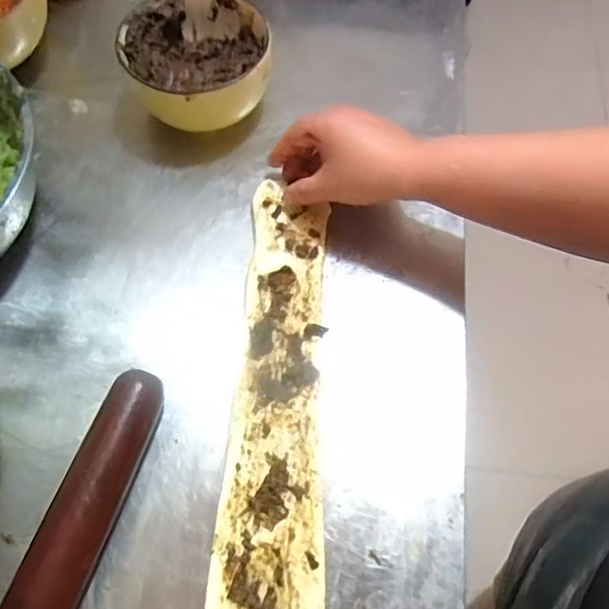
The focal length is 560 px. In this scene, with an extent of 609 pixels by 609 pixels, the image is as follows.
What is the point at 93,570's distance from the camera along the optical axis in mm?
356

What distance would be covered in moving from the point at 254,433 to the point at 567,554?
0.236 m

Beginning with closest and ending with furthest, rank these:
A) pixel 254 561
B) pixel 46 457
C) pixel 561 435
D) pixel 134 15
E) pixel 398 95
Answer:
pixel 254 561 → pixel 46 457 → pixel 134 15 → pixel 398 95 → pixel 561 435

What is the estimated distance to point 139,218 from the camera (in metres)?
0.492

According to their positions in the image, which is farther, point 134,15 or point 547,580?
point 134,15

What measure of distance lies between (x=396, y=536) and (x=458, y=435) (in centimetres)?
8.7

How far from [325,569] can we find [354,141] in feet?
0.979

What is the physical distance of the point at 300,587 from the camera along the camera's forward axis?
0.353m

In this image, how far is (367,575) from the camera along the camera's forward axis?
0.358m

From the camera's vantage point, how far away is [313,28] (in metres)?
0.588

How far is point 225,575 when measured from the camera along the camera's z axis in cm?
35.8

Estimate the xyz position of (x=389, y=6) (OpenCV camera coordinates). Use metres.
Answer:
(0.092, -0.315, 0.620)

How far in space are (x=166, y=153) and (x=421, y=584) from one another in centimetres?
41.4

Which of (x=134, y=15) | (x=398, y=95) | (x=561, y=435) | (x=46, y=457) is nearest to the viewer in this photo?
(x=46, y=457)

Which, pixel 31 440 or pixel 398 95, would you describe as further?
pixel 398 95

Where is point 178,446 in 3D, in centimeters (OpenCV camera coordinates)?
(-9.0, 10.3, 40.1)

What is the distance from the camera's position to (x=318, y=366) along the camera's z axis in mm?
424

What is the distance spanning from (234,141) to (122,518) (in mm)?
339

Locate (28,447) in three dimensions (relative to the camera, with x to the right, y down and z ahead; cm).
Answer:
(-19.6, 10.3, 40.1)

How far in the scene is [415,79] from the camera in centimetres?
56.8

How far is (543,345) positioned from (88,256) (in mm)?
1233

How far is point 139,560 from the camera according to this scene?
1.185 feet
